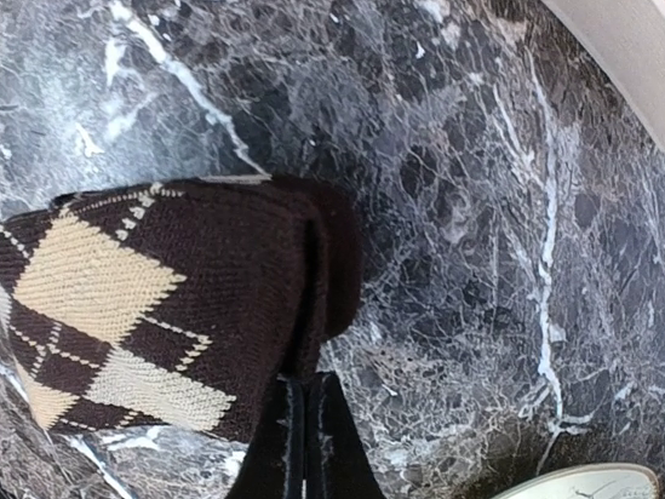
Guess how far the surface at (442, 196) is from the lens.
16.0 centimetres
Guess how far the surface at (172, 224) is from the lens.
7.3 centimetres
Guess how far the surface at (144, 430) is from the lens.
17.1 centimetres
